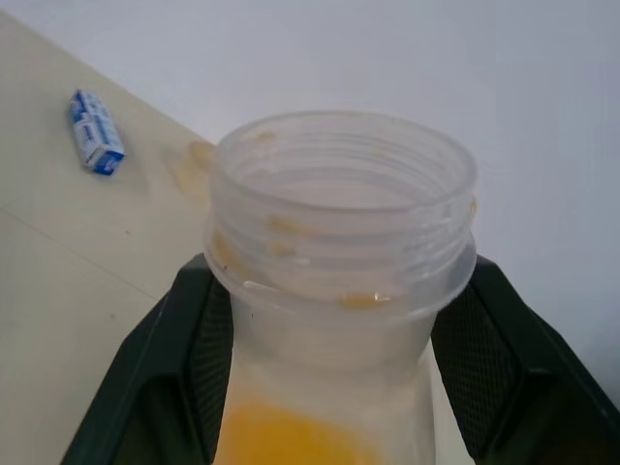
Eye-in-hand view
> Please report how much more distance separates the camera from point (113,176) than from point (217,251).
~0.380 metres
> Which is closer to the camera if you compare point (75,170) and point (248,324)?
point (248,324)
> I want to know how far point (217,251) is from point (113,176).
~0.440 metres
